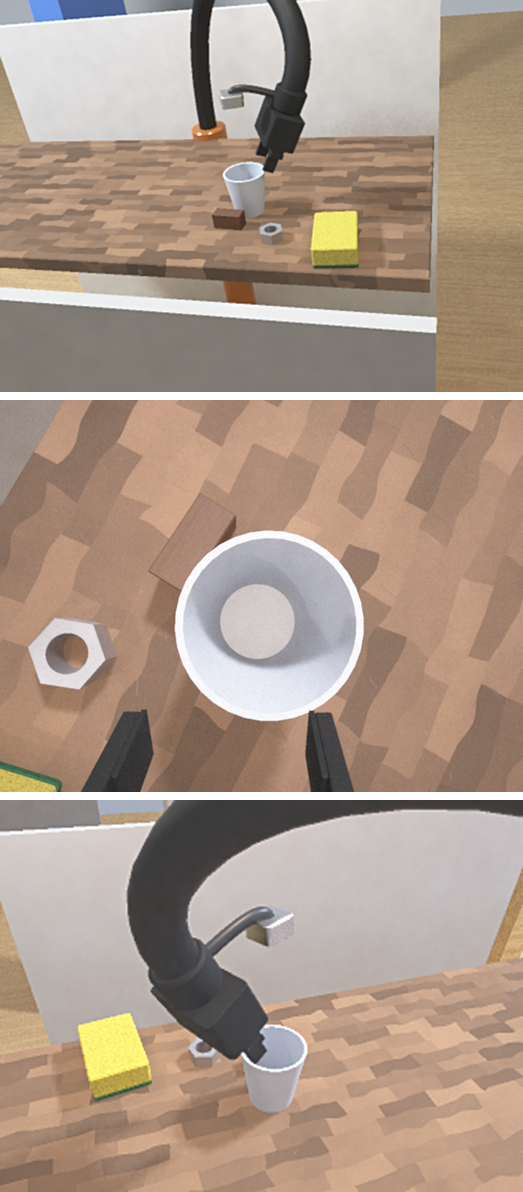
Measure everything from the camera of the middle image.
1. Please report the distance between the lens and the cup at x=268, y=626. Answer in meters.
About 0.221 m.
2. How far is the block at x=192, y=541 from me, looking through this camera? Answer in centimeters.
About 19.3 cm.
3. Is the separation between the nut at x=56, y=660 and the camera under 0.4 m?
Yes.
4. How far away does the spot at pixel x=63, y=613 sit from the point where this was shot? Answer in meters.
About 0.214 m.
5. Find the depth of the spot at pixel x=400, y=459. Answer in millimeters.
About 241 mm.
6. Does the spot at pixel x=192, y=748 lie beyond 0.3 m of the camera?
No.
